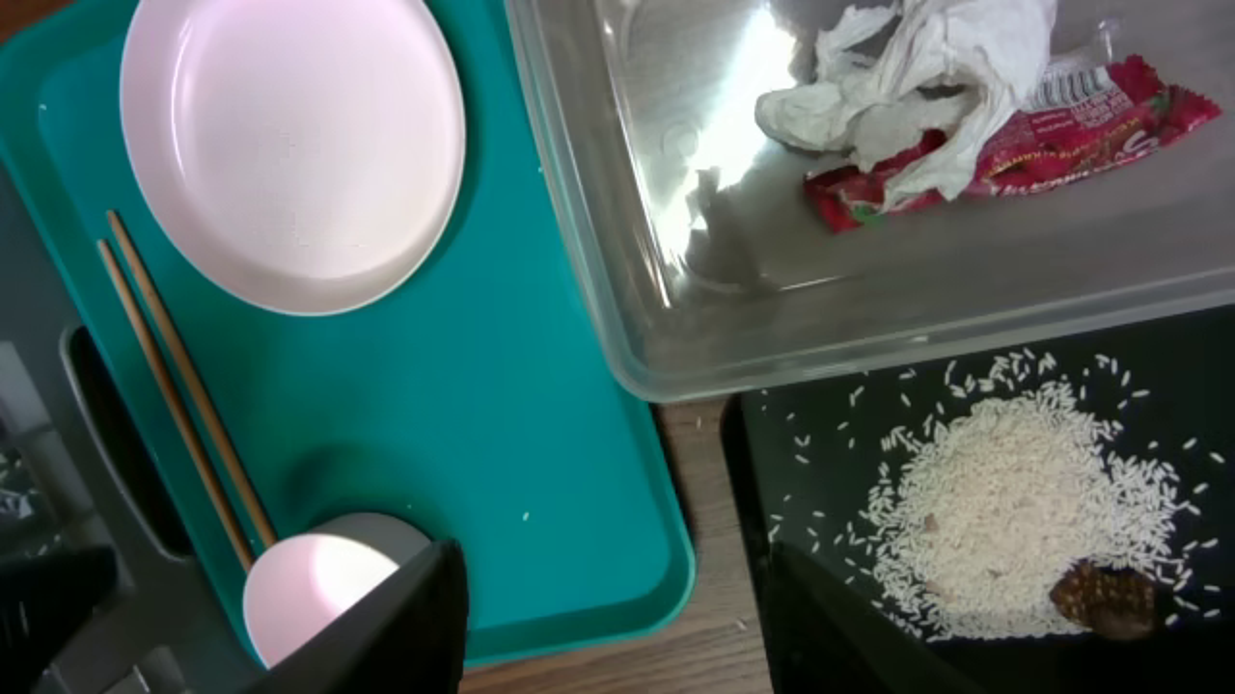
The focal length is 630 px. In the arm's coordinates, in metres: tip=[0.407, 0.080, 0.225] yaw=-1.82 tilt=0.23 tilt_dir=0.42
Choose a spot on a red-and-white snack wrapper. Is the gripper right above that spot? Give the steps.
Red-and-white snack wrapper: at (1104, 114)
Spot straight below the gripper: (681, 307)
Gap right in the picture ≈ 0.161 m
Gap up in the picture ≈ 0.085 m
Picture right, in the arm's axes = (cos(yaw), sin(yaw)) = (cos(-1.82), sin(-1.82)) = (-0.247, -0.969)
Picture up, in the arm's axes = (-sin(yaw), cos(yaw)) = (0.969, -0.247)
Move = gap right × picture right + gap up × picture up = 0.161 × (-0.247, -0.969) + 0.085 × (0.969, -0.247) = (0.043, -0.177) m
Target = tip + move = (0.407, 0.080) + (0.043, -0.177) = (0.450, -0.097) m
Distance to move = √(0.043² + (-0.177)²) = 0.182 m
Lined up (within 0.02 m)? 0.182 ≥ 0.02, so no
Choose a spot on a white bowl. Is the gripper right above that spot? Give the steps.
White bowl: at (315, 575)
Spot straight below the gripper: (681, 307)
Gap right in the picture ≈ -0.211 m
Gap up in the picture ≈ -0.167 m
Picture right, in the arm's axes = (cos(yaw), sin(yaw)) = (cos(-1.82), sin(-1.82)) = (-0.247, -0.969)
Picture up, in the arm's axes = (-sin(yaw), cos(yaw)) = (0.969, -0.247)
Move = gap right × picture right + gap up × picture up = -0.211 × (-0.247, -0.969) + (-0.167) × (0.969, -0.247) = (-0.110, 0.246) m
Target = tip + move = (0.407, 0.080) + (-0.110, 0.246) = (0.297, 0.326) m
Distance to move = √((-0.110)² + 0.246²) = 0.269 m
Lined up (within 0.02 m)? 0.269 ≥ 0.02, so no
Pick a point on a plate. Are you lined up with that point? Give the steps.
Plate: at (294, 95)
Spot straight below the gripper: (681, 307)
Gap right in the picture ≈ -0.198 m
Gap up in the picture ≈ 0.102 m
Picture right, in the arm's axes = (cos(yaw), sin(yaw)) = (cos(-1.82), sin(-1.82)) = (-0.247, -0.969)
Picture up, in the arm's axes = (-sin(yaw), cos(yaw)) = (0.969, -0.247)
Move = gap right × picture right + gap up × picture up = -0.198 × (-0.247, -0.969) + 0.102 × (0.969, -0.247) = (0.148, 0.167) m
Target = tip + move = (0.407, 0.080) + (0.148, 0.167) = (0.555, 0.247) m
Distance to move = √(0.148² + 0.167²) = 0.223 m
Lined up (within 0.02 m)? 0.223 ≥ 0.02, so no
